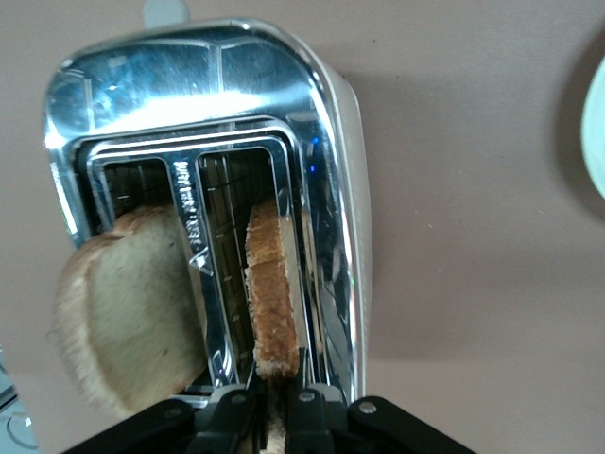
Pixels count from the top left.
shallower of the browned toast slice at column 271, row 294 and the spot at column 152, row 426:
The spot at column 152, row 426.
camera-to-spot at column 337, row 232 distance:
6.7 in.
camera range to the spot at column 509, row 109:
11.8 in.
